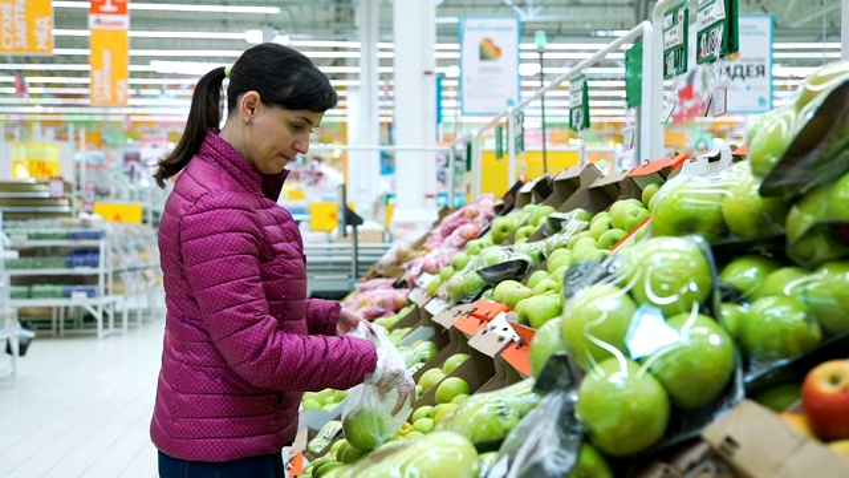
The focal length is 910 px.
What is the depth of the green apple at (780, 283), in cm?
124.2
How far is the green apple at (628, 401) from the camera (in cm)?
115.0
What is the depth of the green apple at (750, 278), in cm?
130.9
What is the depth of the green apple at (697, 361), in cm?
115.1
